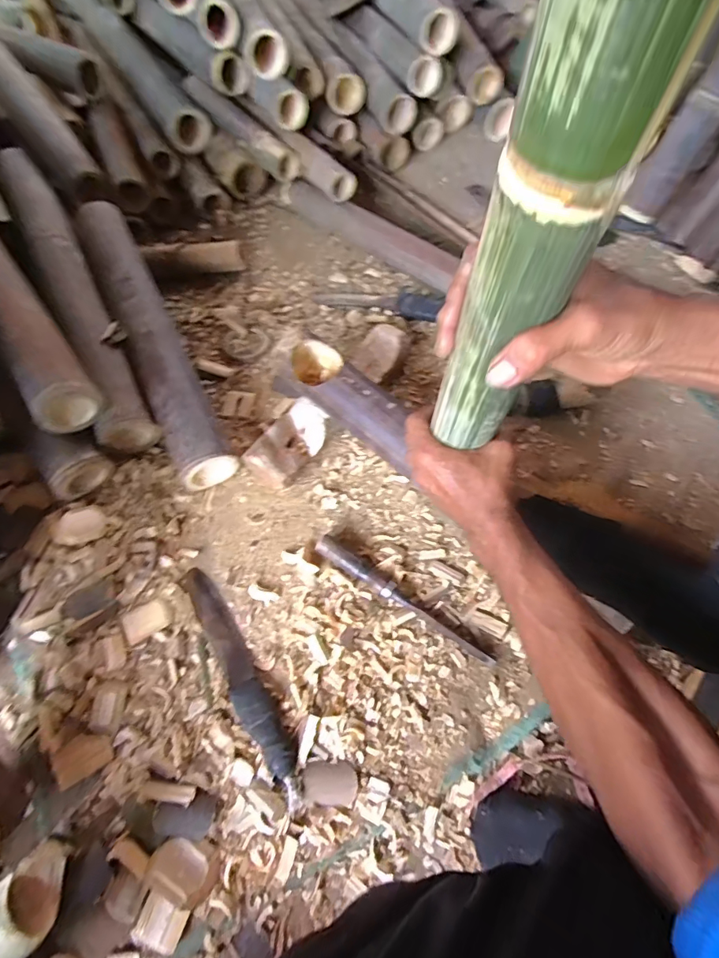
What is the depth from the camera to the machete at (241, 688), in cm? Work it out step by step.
Edges: (188, 571), (289, 777)
Physical size parallel to the image plane: about 26.3 cm
Apparent size = sqrt((289 - 188)^2 + (777 - 571)^2) = 229 px
Focal length: about 460 px
Depth = focal length * physical size / apparent size = 460 * 26.3 / 229 = 52.8 cm
